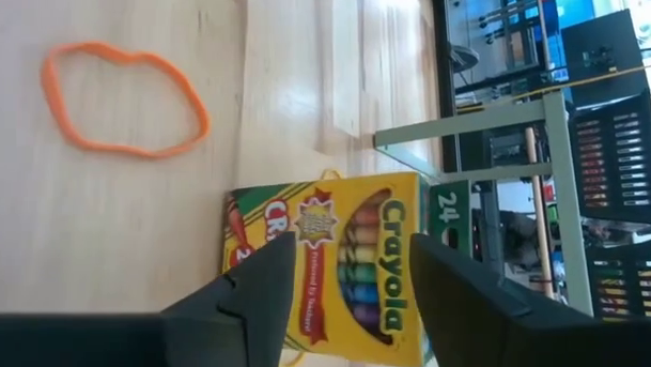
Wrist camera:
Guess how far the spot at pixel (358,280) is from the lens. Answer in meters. 0.140
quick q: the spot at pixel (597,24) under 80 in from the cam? nope
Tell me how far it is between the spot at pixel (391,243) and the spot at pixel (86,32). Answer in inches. 5.8
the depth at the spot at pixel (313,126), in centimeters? 25.6
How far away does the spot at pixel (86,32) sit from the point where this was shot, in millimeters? 137
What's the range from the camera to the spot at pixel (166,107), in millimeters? 161
